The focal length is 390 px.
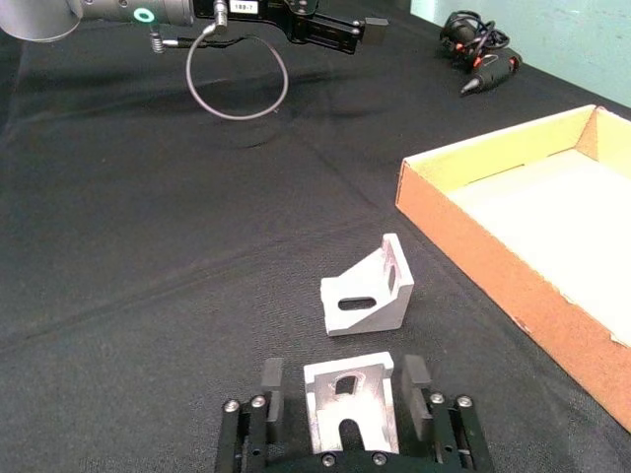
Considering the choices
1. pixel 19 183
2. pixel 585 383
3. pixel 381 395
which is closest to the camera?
pixel 381 395

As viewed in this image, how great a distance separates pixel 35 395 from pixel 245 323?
0.102m

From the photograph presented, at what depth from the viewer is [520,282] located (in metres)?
0.202

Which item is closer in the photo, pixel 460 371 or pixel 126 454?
pixel 126 454

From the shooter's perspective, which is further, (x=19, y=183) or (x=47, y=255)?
(x=19, y=183)

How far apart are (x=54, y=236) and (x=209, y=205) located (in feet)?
0.336

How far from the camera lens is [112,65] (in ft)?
1.519

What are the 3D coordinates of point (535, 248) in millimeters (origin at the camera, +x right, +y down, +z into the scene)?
(148, 8, 258)

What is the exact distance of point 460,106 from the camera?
1.347 ft

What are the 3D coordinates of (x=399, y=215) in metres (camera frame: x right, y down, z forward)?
(0.061, -0.016, 0.280)

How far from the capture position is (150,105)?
392 mm

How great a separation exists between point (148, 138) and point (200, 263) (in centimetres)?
16.8

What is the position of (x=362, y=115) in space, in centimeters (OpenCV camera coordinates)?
(4.8, -12.2, 38.9)

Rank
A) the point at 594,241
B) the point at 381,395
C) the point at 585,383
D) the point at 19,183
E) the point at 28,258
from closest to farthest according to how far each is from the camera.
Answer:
the point at 381,395 < the point at 585,383 < the point at 28,258 < the point at 594,241 < the point at 19,183

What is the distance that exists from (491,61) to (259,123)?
280 mm

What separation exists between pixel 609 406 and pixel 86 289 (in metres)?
0.279

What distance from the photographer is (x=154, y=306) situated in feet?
0.715

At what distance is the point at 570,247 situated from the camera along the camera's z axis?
259mm

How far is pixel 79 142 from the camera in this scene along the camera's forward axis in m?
0.339

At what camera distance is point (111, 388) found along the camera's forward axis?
184mm

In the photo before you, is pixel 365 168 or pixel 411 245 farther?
pixel 365 168

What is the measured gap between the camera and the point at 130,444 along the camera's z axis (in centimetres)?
16.7

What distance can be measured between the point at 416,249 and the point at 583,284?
0.102 m
